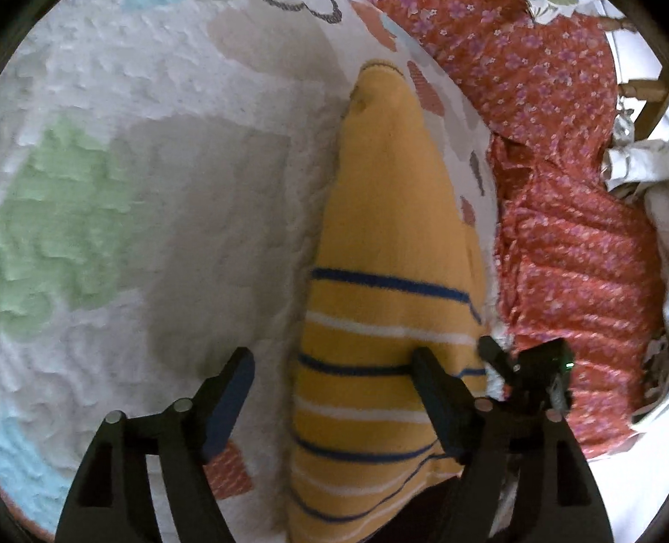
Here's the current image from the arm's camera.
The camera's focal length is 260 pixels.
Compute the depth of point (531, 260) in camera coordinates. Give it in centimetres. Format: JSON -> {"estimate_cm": 42.7}
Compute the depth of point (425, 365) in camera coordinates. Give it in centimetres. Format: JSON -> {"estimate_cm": 10.0}
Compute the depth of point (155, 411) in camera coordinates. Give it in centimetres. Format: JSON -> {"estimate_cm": 8.3}
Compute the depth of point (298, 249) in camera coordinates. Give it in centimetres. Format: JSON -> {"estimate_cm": 14.1}
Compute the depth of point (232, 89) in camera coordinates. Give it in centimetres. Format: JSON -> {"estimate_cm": 11.6}
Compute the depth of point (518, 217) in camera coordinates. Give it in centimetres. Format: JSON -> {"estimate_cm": 46.6}
